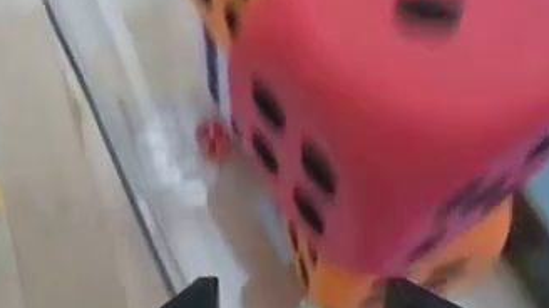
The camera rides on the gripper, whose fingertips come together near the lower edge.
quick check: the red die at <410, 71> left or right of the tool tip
right
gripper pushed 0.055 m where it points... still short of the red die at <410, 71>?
no
